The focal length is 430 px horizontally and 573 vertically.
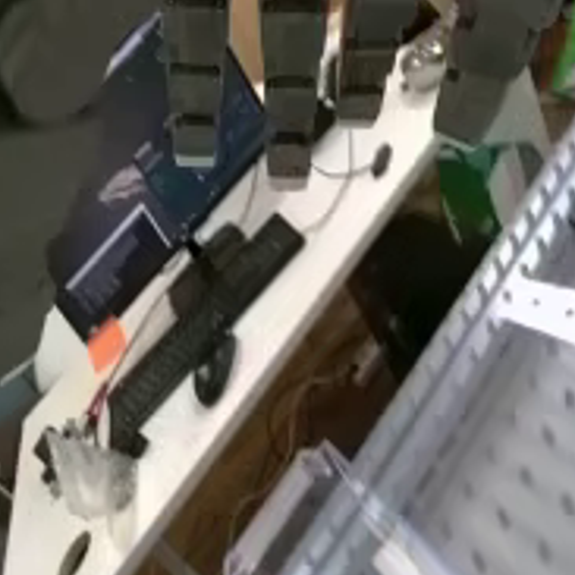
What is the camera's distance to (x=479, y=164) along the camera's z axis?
1076 millimetres

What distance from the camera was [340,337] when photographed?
1.830 meters

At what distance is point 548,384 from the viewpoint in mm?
300

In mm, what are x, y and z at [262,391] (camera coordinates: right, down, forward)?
(-38, 114, 637)

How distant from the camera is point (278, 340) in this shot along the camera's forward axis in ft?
2.155

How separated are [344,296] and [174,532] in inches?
40.51

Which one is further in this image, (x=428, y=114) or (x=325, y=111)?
(x=325, y=111)

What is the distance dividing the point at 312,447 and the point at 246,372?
1.006m

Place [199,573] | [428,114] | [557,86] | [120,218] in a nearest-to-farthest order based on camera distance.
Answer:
[428,114] < [120,218] < [199,573] < [557,86]

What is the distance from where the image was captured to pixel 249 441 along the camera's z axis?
1.786 metres

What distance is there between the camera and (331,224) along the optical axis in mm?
772

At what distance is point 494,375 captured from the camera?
33.0 centimetres

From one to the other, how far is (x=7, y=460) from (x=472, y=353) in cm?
200.0

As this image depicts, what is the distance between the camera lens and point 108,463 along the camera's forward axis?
651 mm

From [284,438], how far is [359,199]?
1087mm

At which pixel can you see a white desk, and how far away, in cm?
(249, 369), 65.9 cm

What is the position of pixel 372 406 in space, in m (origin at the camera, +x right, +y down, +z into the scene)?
(0.297, 0.316, 1.548)

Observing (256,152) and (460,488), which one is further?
(256,152)

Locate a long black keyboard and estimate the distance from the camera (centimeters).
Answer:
(164, 369), 79.5 centimeters
